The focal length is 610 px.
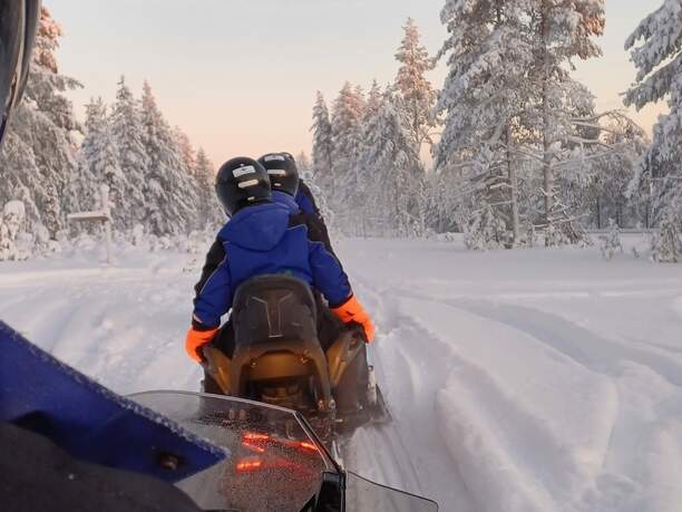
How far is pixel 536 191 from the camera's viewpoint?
20.5m

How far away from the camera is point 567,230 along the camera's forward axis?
2077cm

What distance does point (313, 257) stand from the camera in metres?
3.68

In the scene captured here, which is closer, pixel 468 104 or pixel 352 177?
pixel 468 104

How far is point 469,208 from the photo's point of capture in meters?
21.6

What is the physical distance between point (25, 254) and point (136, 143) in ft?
68.5

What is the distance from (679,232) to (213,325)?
1241cm

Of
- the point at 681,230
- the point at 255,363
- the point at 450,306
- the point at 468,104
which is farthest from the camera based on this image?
the point at 468,104

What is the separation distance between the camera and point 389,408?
13.9 feet

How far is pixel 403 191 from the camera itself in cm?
4201

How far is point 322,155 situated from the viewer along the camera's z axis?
5505cm

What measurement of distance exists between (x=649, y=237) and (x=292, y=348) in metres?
14.6

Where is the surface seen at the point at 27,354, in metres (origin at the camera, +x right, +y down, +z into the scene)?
(-0.37, 0.11, 0.73)

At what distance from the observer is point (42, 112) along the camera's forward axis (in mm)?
22092

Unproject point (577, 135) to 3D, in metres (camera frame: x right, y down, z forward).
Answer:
(8.05, -4.09, 20.34)

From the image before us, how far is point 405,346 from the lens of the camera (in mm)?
6275

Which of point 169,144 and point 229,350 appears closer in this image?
point 229,350

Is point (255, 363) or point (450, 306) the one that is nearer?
point (255, 363)

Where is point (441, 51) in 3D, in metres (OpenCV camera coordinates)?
(3.49, -7.04, 20.86)

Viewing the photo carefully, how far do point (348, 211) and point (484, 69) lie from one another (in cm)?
3778

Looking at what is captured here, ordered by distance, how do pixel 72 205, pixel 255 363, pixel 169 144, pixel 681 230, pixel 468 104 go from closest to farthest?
pixel 255 363
pixel 681 230
pixel 468 104
pixel 72 205
pixel 169 144

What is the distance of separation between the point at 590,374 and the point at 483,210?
16232mm

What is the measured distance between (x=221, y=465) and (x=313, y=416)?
1.73 m
